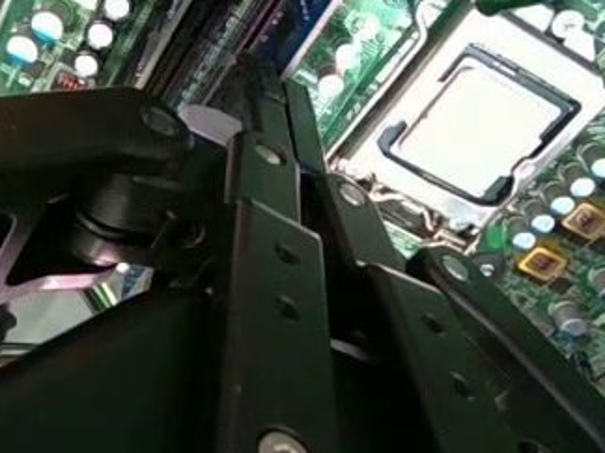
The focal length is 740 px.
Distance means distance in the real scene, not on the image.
The segment joining point column 40, row 116 and point column 422, row 168 has a length of 124 mm.
Comparing point column 40, row 116 and point column 421, row 274, the more distant object is point column 421, row 274.
In this image, the depth of point column 421, row 334 is roughly 96 mm.
In the real scene, point column 140, row 155 and point column 195, row 360 are separated by 39 mm, point to point.
